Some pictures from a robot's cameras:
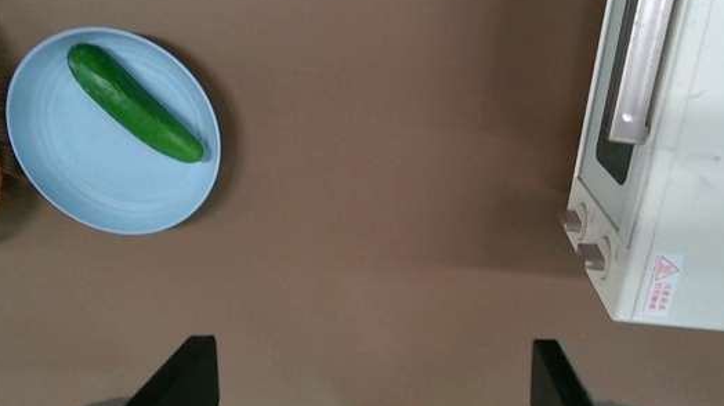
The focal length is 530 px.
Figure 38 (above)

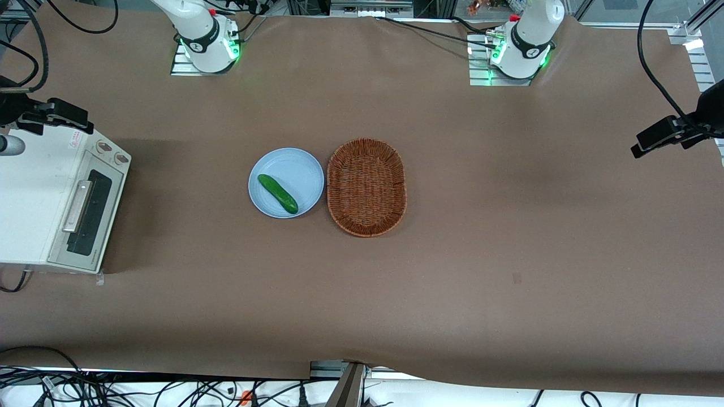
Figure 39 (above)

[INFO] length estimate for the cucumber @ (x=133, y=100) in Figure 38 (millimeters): 161
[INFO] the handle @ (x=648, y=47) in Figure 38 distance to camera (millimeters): 367
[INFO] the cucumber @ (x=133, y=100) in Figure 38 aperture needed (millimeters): 41
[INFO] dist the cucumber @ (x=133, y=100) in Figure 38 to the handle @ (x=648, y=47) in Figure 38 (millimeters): 480
